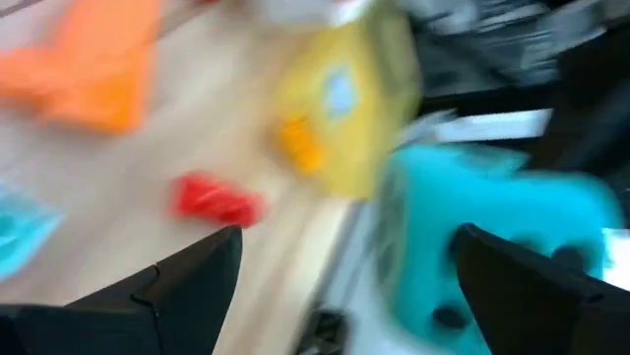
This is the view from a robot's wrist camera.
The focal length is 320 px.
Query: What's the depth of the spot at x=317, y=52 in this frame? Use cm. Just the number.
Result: 34.2
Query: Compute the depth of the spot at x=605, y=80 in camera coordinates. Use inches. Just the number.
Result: 5.8
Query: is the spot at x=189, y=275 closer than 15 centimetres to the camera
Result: yes
